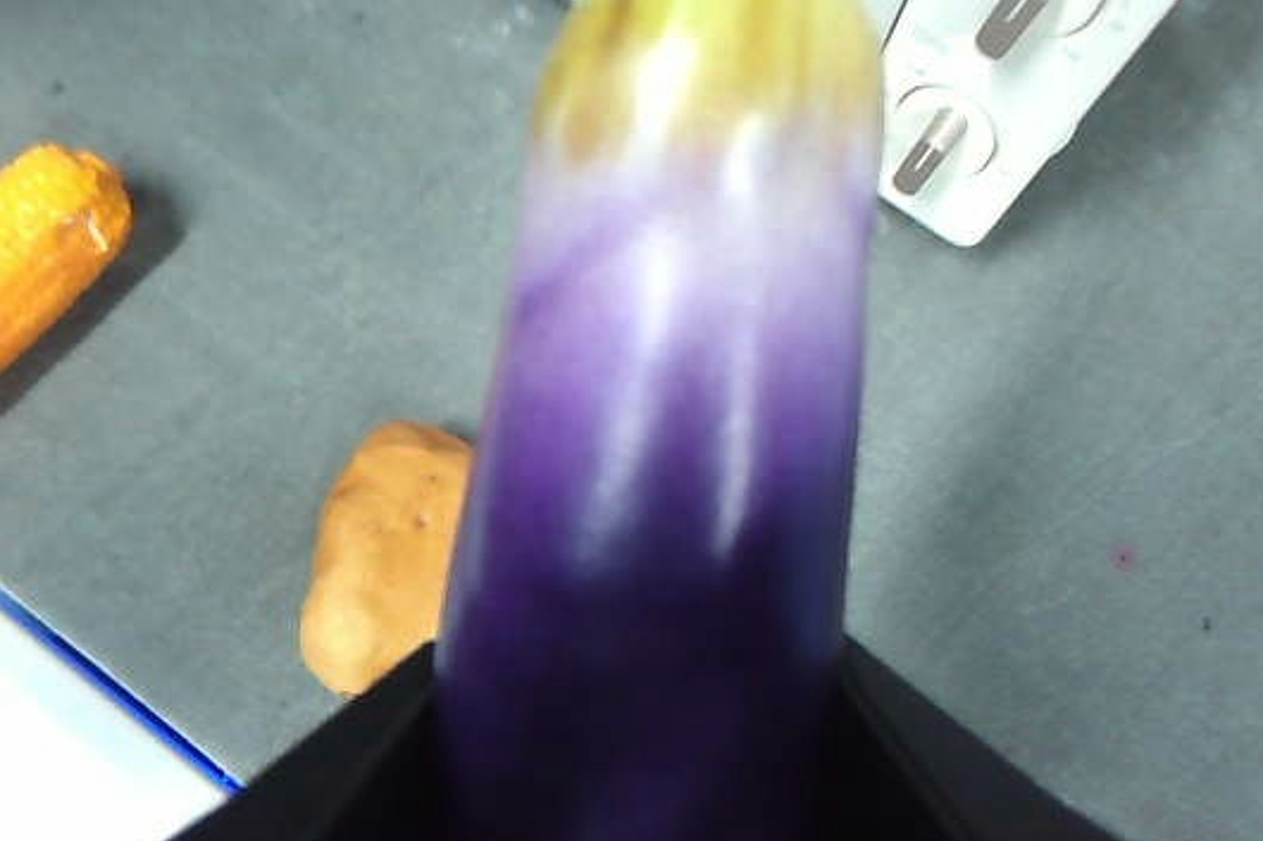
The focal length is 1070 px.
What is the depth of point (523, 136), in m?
0.444
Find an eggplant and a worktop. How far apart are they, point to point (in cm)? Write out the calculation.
Eggplant: at (670, 518), depth ≈ 10.0 cm
Worktop: at (1087, 565), depth ≈ 40.4 cm
Difference in the image plane ≈ 17.4 cm
Depth difference = 40.4 - 10.0 = 30.4 cm
Straight-line distance = √(difference in the image plane² + depth difference²) = √(17.4² + 30.4²) = 35.0 cm
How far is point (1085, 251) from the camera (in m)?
0.448
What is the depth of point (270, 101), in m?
0.439
